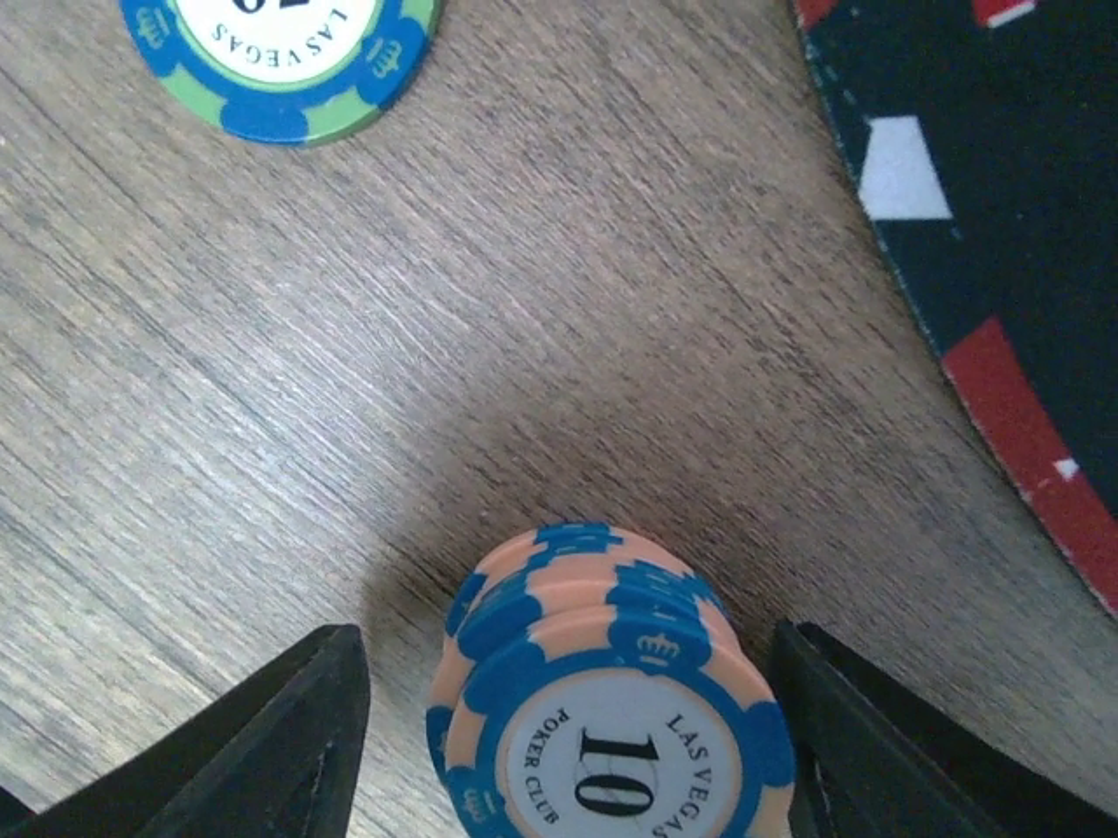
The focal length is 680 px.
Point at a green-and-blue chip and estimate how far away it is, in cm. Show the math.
Location: (280, 53)
Endpoints: (154, 73), (414, 73)
Apparent size = 414 - 154 = 260 px
Real size ≈ 3.3 cm
Depth = focal length · real size / apparent size = 680 · 3.3 / 260 = 8.6 cm
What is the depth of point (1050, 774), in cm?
9.9
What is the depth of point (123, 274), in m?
0.093
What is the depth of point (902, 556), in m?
0.094
